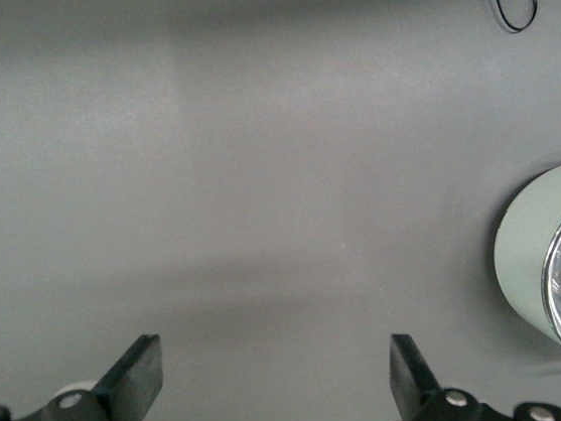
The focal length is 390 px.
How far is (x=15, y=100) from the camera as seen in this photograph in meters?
0.546

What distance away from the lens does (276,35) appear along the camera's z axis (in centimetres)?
51.2

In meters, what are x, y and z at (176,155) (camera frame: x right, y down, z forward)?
(-0.144, -0.076, 0.546)

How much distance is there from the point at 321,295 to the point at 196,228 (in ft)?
0.674

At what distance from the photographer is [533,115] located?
50.8cm

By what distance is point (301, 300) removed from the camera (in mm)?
571

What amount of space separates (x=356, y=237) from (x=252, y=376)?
0.877 feet

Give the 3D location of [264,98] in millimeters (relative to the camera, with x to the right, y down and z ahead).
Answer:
(-21, -151, 526)

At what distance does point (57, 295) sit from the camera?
0.592m

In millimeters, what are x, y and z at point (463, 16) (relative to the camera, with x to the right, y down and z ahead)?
(238, -252, 493)

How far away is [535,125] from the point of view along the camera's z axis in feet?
1.673

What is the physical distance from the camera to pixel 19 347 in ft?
2.001

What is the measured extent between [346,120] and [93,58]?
1.156 ft

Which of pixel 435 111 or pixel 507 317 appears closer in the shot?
pixel 435 111

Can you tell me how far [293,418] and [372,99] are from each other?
1.618 feet

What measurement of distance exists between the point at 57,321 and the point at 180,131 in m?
0.348

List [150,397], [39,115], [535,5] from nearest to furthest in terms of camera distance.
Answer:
[150,397], [535,5], [39,115]

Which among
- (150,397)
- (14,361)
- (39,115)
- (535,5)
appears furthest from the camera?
(14,361)

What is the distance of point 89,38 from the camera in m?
0.526

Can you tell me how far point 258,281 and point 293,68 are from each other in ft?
0.986

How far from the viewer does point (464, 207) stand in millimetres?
534

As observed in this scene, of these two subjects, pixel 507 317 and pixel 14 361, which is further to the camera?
pixel 14 361

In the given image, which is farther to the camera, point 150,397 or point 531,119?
point 531,119
